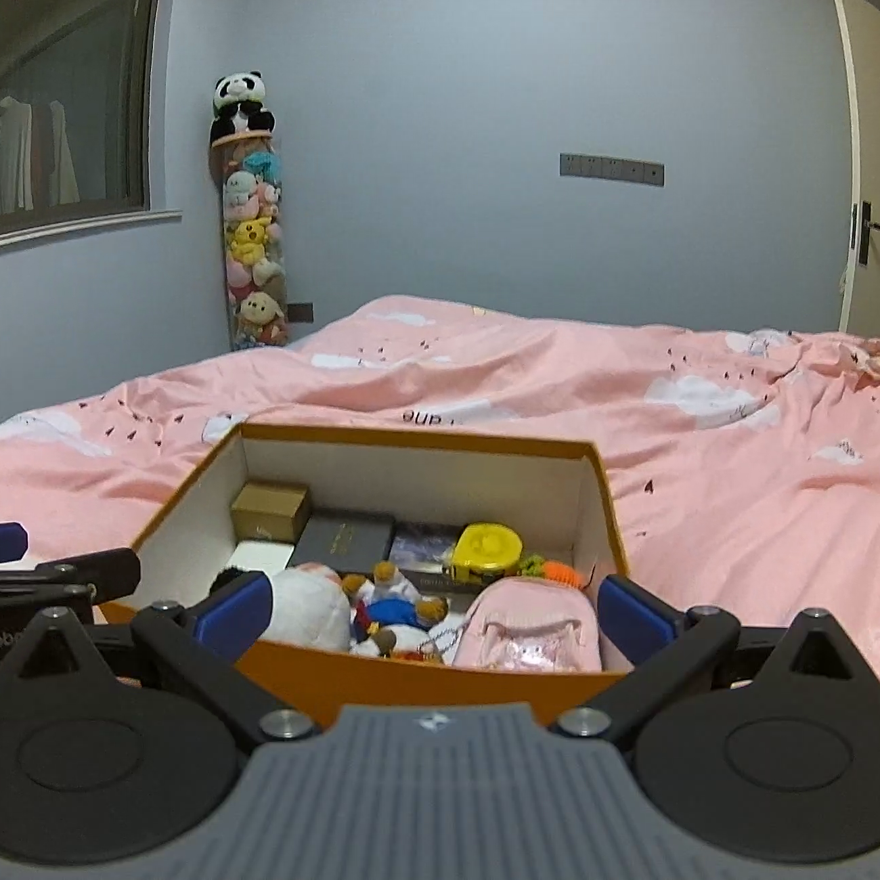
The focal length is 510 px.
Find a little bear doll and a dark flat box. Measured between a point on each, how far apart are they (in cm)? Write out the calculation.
Little bear doll: pixel (395, 606), depth ≈ 31.5 cm
Dark flat box: pixel (348, 542), depth ≈ 39.2 cm
Offset across the image ≈ 5.2 cm
Depth offset = 39.2 − 31.5 = 7.7 cm
Distance = √(offset across the image² + depth offset²) = √(5.2² + 7.7²) = 9.3 cm
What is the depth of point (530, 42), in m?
1.442
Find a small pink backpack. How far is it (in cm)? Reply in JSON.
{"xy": [531, 633], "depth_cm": 28.3}
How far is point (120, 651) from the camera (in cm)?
7.1
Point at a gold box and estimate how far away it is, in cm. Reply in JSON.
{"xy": [270, 510], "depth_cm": 38.4}
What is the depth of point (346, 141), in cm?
175.1
